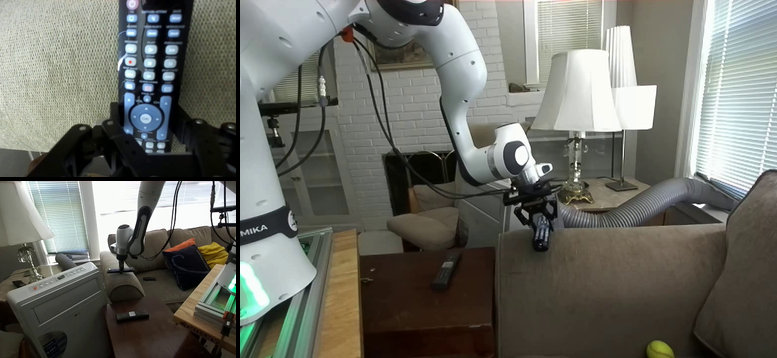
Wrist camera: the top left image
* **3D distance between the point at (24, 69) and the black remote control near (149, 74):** 15.6 centimetres
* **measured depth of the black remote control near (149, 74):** 13.6 centimetres
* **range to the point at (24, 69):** 21.2 centimetres
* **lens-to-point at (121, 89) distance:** 14.6 centimetres
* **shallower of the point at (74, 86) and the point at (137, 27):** the point at (137, 27)
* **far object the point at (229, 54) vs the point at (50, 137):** the point at (50, 137)
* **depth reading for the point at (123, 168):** 8.5 centimetres
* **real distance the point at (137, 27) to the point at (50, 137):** 18.8 centimetres
